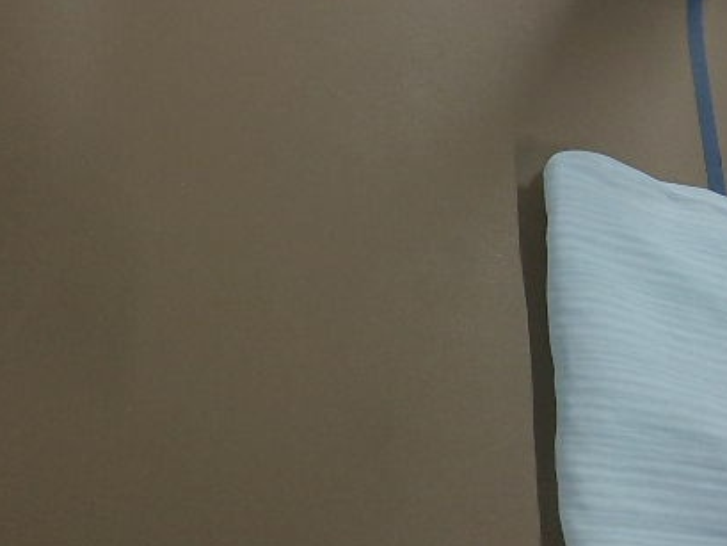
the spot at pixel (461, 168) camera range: 383 millimeters
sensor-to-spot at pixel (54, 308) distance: 310 millimeters
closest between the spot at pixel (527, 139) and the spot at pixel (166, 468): the spot at pixel (166, 468)
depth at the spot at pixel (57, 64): 343 millimeters
